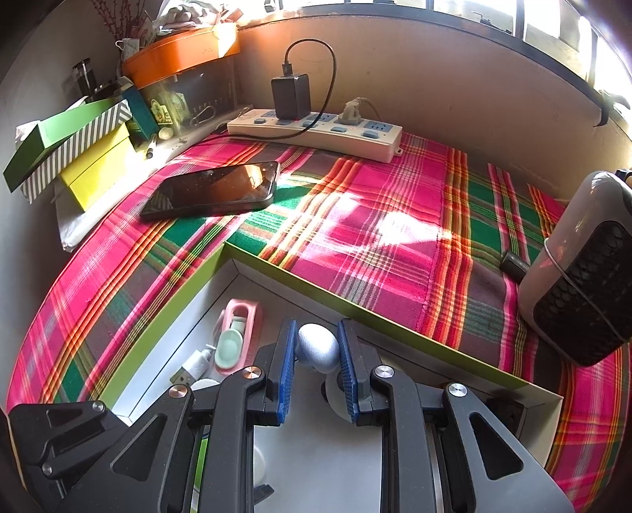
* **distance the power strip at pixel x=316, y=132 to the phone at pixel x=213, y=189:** 0.143 m.
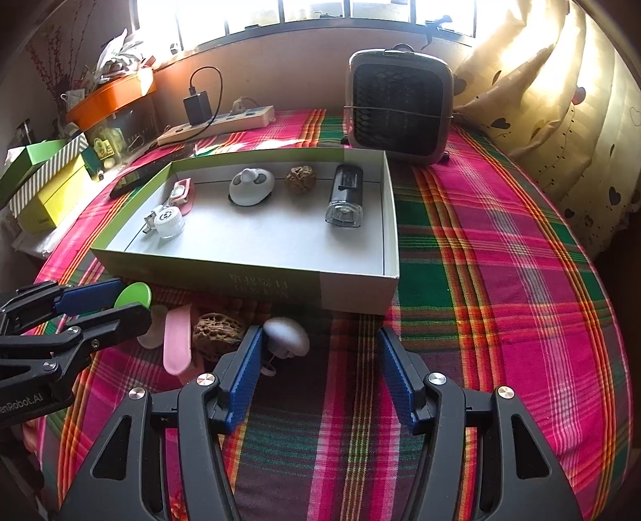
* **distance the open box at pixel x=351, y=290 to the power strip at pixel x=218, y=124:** 0.430 m.
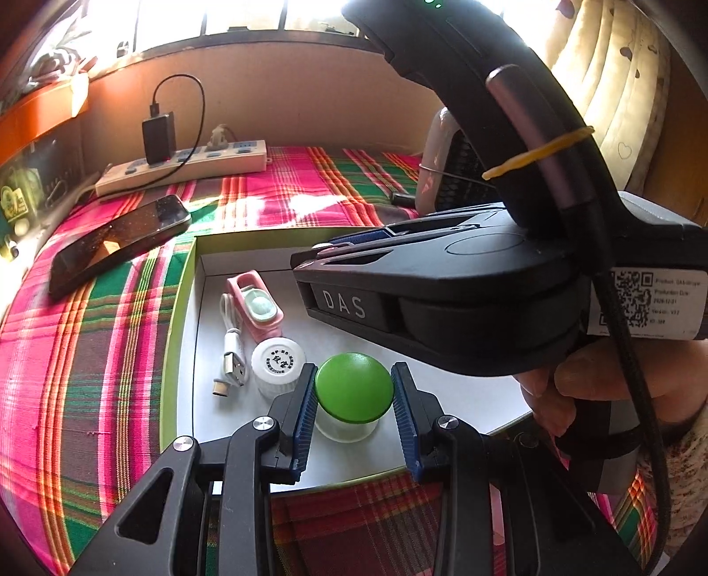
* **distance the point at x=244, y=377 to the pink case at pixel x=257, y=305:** 0.038 m.
